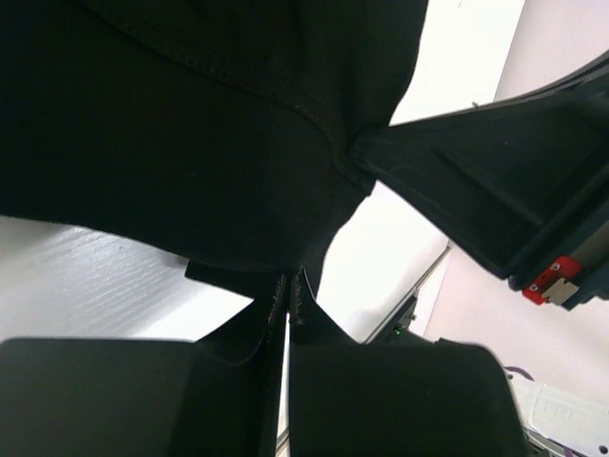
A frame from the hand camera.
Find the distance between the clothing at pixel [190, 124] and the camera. 131 mm.
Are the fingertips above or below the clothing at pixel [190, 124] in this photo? Below.
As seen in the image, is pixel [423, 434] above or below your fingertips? Below.
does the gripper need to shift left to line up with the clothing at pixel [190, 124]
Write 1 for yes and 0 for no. 1
